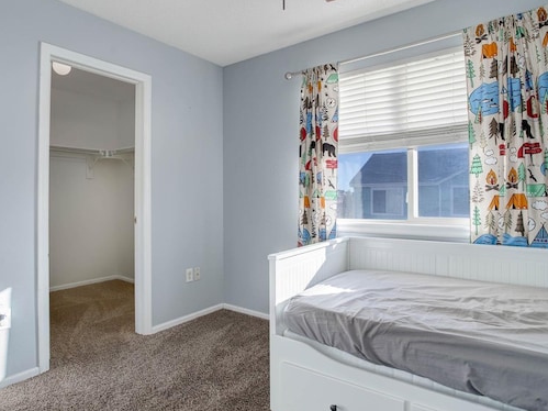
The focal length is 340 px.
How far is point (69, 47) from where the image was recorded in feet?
7.49

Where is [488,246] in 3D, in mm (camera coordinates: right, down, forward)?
(1301, 249, 2165)

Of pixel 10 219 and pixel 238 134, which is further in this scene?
pixel 238 134

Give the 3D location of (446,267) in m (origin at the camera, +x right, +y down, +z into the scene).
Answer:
(1.12, 0.40, 2.31)

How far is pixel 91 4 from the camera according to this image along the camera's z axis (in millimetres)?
2294

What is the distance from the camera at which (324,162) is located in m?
2.73

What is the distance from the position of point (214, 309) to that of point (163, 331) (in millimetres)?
662

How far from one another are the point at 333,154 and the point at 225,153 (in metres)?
1.27

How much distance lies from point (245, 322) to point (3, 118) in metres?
2.41

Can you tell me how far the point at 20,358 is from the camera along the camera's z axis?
80.6 inches

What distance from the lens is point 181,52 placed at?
311cm

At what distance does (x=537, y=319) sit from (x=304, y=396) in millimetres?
1071

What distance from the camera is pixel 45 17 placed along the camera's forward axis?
215 centimetres

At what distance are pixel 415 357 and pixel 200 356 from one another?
157 cm

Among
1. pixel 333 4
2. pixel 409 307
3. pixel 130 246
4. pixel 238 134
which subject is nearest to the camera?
pixel 409 307

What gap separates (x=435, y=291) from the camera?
6.29ft

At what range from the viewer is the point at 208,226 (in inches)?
134

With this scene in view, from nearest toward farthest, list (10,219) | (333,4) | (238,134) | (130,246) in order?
(10,219) → (333,4) → (238,134) → (130,246)

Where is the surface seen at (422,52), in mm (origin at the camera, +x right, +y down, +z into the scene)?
(1044, -1088, 2447)

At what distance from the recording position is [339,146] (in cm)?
285

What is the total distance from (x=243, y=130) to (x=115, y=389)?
2393 mm

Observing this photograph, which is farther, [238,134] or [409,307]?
[238,134]
